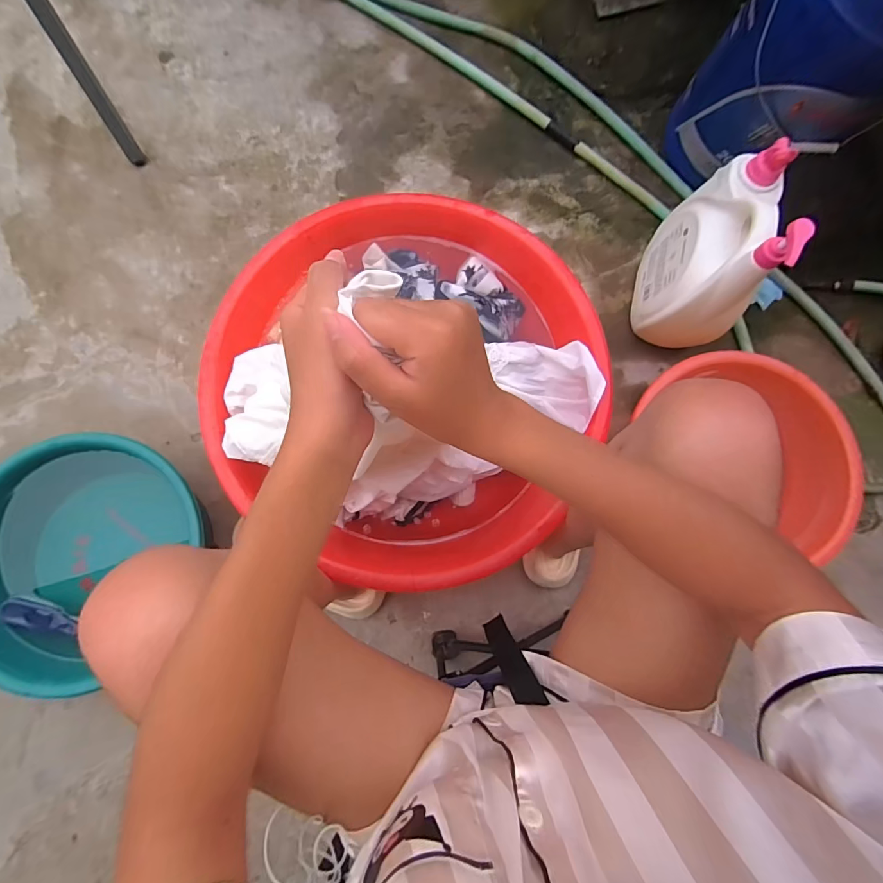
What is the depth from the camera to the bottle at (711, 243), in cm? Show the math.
Edges: (629, 319), (796, 152)
Real span across the view ≈ 38.4 cm
Apparent span = √((796 - 629)² + (319 - 152)²) = 236 px
Focal length ≈ 420 px
Distance = focal length × real span / apparent span = 420 × 38.4 / 236 = 68.3 cm
